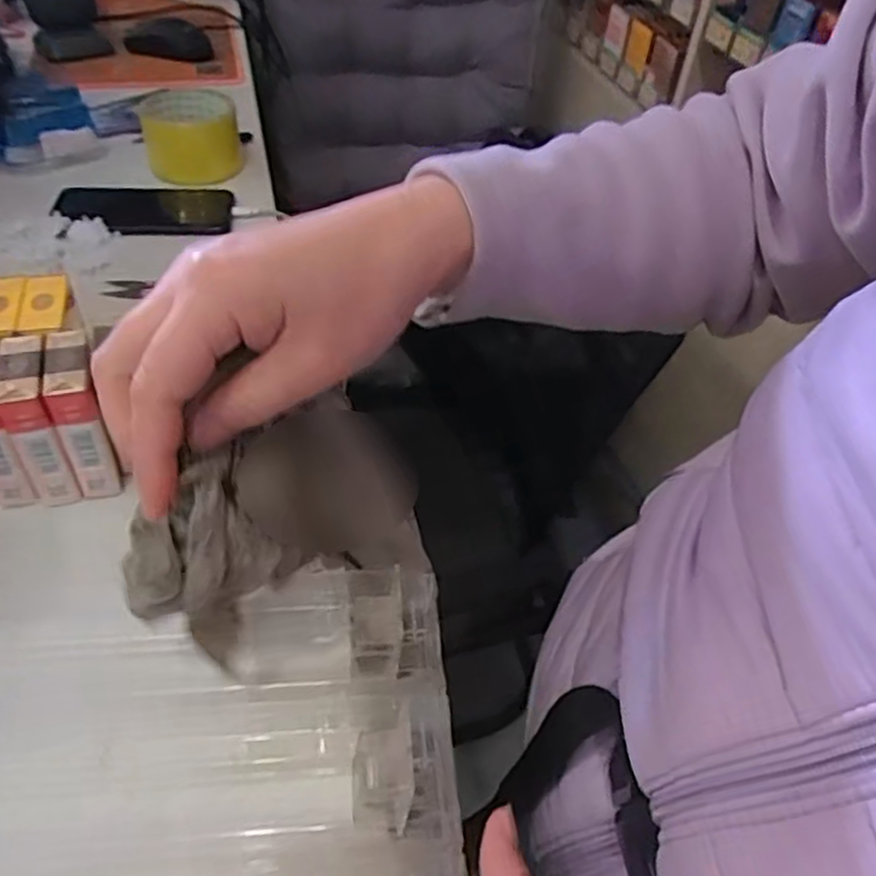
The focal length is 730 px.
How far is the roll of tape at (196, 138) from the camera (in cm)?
70.0
